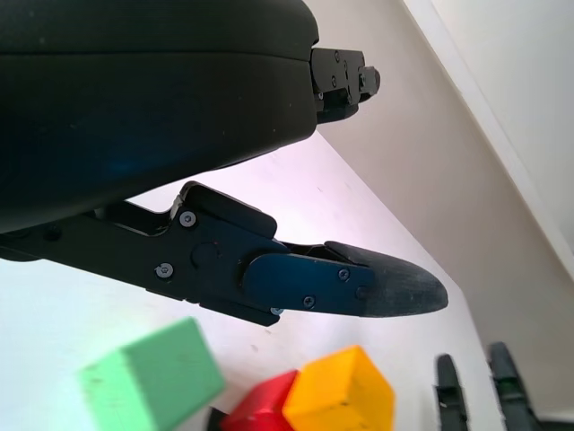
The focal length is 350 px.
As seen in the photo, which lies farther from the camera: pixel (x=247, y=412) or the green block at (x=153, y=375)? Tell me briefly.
pixel (x=247, y=412)

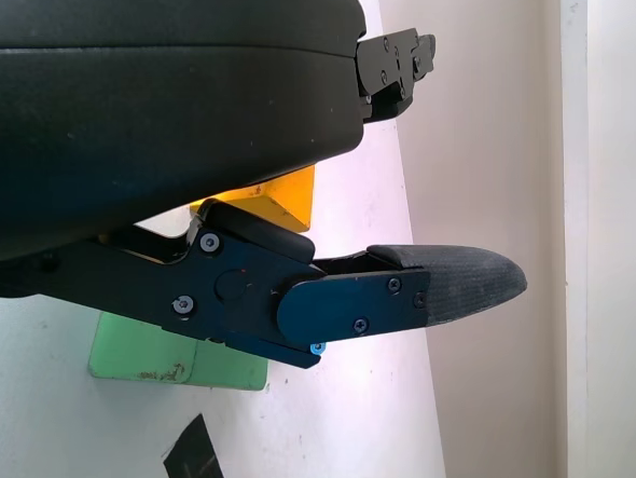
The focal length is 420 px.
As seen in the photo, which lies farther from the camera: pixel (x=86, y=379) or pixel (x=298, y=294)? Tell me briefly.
pixel (x=86, y=379)

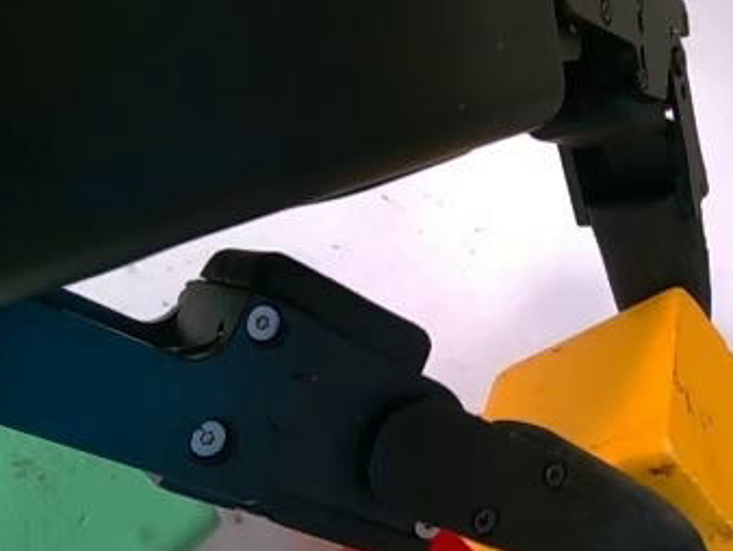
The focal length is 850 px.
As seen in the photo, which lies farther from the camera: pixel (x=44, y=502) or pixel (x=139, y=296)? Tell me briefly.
pixel (x=139, y=296)

